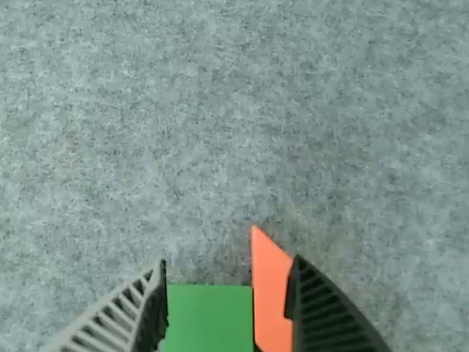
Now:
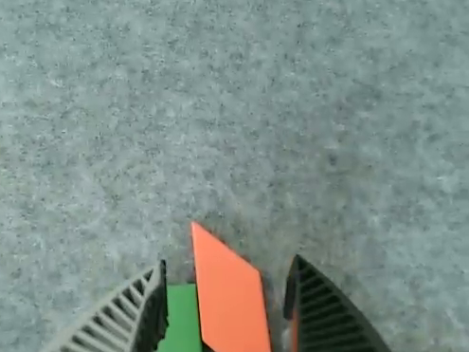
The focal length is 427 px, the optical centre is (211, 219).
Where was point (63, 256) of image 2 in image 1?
[122, 245]
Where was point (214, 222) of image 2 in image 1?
[272, 227]
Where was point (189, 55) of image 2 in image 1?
[260, 60]
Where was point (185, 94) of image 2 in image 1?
[253, 98]
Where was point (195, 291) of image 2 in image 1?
[251, 294]
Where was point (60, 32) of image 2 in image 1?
[136, 24]
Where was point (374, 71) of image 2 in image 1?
[441, 95]
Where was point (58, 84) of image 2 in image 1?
[130, 75]
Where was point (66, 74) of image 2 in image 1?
[139, 65]
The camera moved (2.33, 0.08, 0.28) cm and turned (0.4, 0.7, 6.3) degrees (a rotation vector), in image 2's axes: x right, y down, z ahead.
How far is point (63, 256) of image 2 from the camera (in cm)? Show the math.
In image 1: (122, 245)
Lens distortion: small
Corrected for the turn = (122, 245) rotated by (-0.4, -0.7, -6.3) degrees = (120, 258)
Parallax in x = 120 − 63 = 57 px
Pixels from centre = 120 − 211 = -91 px
Depth = (focal length × move right − pixels from centre × move ahead) ÷ parallax = (427 × 2.33 − (-91) × 0.28) ÷ 57 = (994.91 − (-25.48)) ÷ 57 = 1020.39 ÷ 57 = 17.9 cm
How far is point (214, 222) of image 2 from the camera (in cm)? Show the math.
In image 1: (272, 227)
Lens distortion: small
Corrected for the turn = (272, 227) rotated by (-0.4, -0.7, -6.3) degrees = (267, 224)
Parallax in x = 267 − 214 = 53 px
Pixels from centre = 267 − 211 = 56 px
Depth = (focal length × move right − pixels from centre × move ahead) ÷ parallax = (427 × 2.33 − 56 × 0.28) ÷ 53 = (994.91 − 15.68) ÷ 53 = 979.23 ÷ 53 = 18.5 cm
